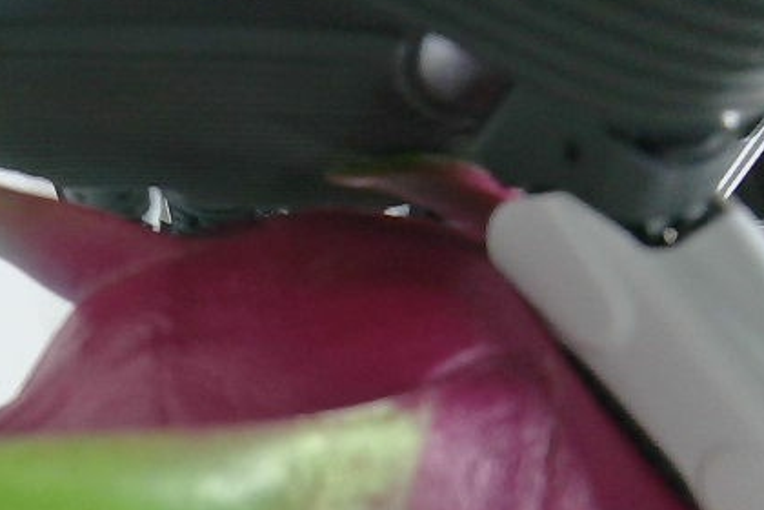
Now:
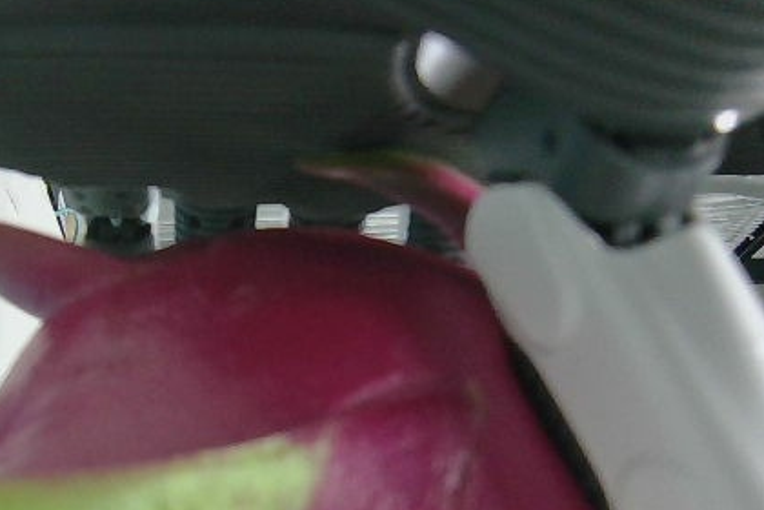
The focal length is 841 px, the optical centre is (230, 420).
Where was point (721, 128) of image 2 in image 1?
on the gripper
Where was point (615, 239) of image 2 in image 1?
moved
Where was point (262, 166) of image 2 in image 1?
on the gripper
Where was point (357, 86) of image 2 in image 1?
on the gripper
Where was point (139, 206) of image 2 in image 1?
on the gripper
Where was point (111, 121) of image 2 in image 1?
on the gripper
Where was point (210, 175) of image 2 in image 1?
on the gripper
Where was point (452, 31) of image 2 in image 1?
on the gripper
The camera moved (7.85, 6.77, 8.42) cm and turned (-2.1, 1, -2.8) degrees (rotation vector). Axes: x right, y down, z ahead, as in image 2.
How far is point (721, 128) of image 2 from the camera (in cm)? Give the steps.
Match in image 1: it moves with the camera, so can't triangulate
Estimated depth ≈ 7.6 cm
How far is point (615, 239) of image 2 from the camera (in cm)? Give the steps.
Match in image 1: it moved, so can't triangulate
Estimated depth ≈ 8.4 cm
